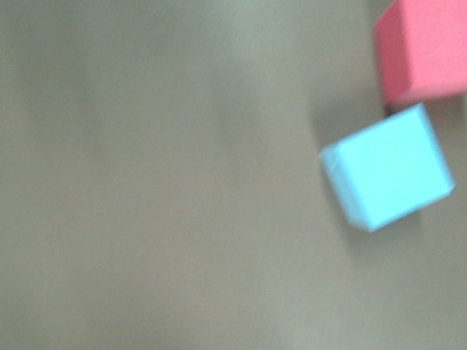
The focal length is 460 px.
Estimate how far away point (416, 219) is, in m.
0.36
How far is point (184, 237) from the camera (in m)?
0.36
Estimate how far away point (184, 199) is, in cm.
35.6
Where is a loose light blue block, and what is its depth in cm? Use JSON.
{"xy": [386, 167], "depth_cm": 29.5}
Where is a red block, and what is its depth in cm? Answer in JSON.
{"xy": [443, 40], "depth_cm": 28.7}
